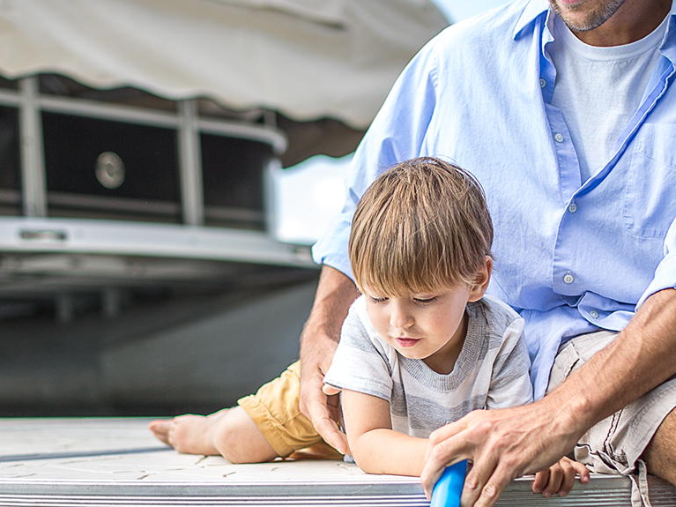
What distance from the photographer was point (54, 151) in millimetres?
5130

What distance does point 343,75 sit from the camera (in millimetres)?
5642

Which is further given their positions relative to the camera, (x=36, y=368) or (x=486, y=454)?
(x=36, y=368)

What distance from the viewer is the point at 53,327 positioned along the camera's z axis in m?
5.86

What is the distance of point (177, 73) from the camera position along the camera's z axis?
4.89m

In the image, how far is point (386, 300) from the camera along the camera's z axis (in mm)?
1464

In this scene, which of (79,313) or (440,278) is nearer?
(440,278)

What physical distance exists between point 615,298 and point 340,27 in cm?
420

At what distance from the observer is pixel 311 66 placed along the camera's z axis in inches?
218

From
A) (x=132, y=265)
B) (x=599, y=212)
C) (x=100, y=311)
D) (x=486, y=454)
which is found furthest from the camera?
(x=100, y=311)

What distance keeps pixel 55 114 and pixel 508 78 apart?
3.68 meters

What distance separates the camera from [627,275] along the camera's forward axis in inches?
67.6

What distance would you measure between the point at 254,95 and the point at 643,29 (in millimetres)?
3469

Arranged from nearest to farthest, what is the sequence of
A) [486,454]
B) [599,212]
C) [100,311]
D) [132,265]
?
[486,454] < [599,212] < [132,265] < [100,311]

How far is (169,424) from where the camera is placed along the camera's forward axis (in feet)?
7.68

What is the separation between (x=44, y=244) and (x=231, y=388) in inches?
58.9

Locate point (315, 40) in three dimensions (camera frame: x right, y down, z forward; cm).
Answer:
(-11, -104, 564)

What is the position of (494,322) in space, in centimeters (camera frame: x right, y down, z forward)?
(21, 9, 160)

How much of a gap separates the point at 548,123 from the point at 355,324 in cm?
47

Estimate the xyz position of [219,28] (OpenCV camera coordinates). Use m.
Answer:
(-0.54, -1.02, 5.24)

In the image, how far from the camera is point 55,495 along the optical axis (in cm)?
143

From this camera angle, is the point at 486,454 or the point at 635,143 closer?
the point at 486,454

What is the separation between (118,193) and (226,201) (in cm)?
66
